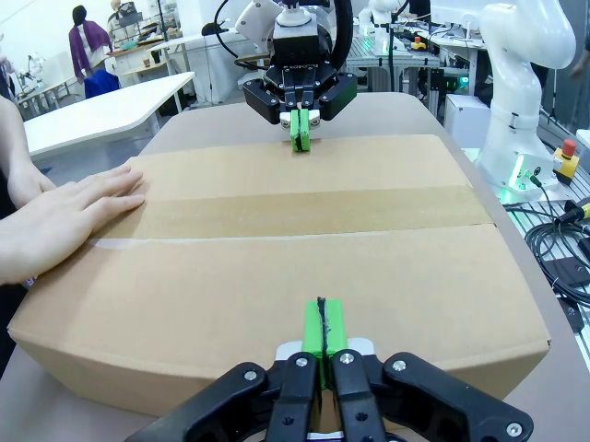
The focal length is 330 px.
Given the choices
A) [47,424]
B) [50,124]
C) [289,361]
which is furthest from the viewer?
[50,124]

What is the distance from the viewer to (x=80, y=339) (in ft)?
0.554

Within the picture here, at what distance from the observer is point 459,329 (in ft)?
0.512

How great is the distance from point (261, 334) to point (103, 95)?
1530mm

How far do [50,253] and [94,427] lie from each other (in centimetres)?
15.5

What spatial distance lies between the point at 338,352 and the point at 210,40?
3.432m

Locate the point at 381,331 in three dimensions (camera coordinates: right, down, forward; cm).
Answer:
(4.5, 5.5, 16.2)

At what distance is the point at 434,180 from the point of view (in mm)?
255

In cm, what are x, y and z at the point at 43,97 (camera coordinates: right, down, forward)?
(-384.8, -197.2, 386.0)

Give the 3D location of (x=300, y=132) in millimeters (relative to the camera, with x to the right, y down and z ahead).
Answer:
(7, -86, 304)

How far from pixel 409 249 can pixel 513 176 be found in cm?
58.1

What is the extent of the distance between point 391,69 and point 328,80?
1619 mm

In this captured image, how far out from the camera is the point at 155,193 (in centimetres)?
28.7

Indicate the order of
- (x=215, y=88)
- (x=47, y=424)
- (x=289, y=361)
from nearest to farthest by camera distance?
(x=289, y=361), (x=47, y=424), (x=215, y=88)

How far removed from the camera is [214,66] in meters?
3.131

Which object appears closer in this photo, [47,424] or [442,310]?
[442,310]

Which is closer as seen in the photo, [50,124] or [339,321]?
[339,321]

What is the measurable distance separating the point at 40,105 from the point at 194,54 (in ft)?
10.240

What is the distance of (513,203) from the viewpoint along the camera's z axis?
607mm

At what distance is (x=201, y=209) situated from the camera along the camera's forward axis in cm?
25.9

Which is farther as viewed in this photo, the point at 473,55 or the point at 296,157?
the point at 473,55

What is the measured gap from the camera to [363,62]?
1.917 m

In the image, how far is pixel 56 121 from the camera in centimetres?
111.8
